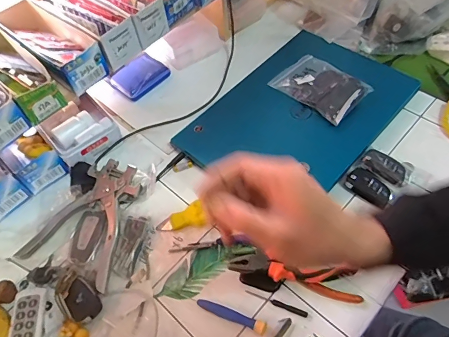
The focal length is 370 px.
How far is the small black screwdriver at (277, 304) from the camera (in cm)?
44.9
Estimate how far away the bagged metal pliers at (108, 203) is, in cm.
52.6
